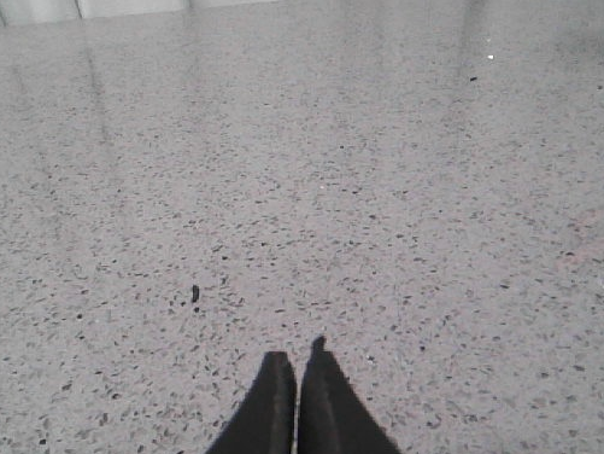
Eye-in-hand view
Prompt: Measure the straight-line distance from the point at (200, 399) to the point at (450, 168).
[1] 16.9 centimeters [2] 29.9 centimeters
Response: [1] 16.9 centimeters

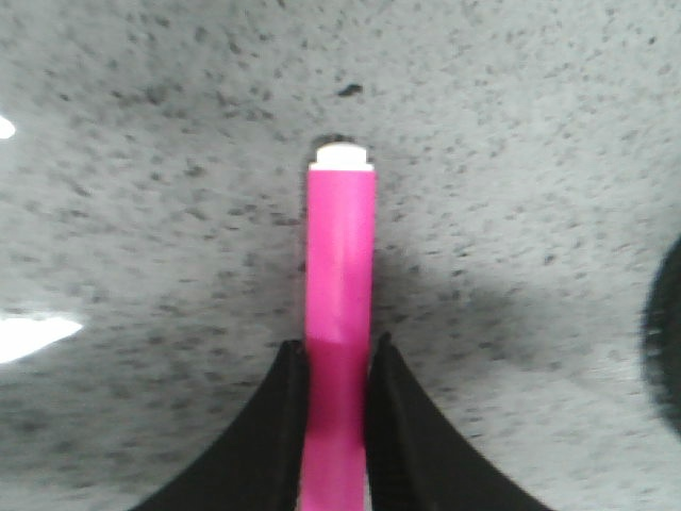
Prompt: Measure the straight-line distance from the point at (47, 389) to the point at (10, 99).
[1] 5.7 centimeters [2] 11.8 centimeters
Response: [1] 5.7 centimeters

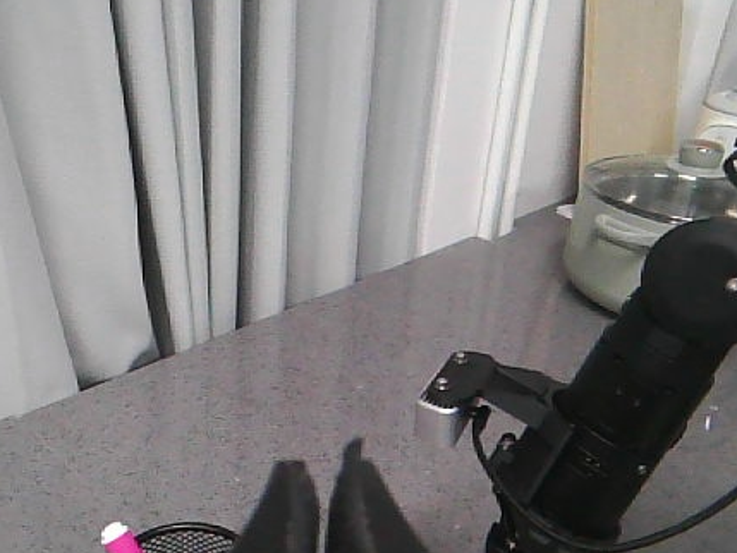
Prompt: Measure the straight-line distance from the point at (188, 263) to the point at (633, 107).
[1] 41.4 centimeters [2] 75.1 centimeters
Response: [2] 75.1 centimeters

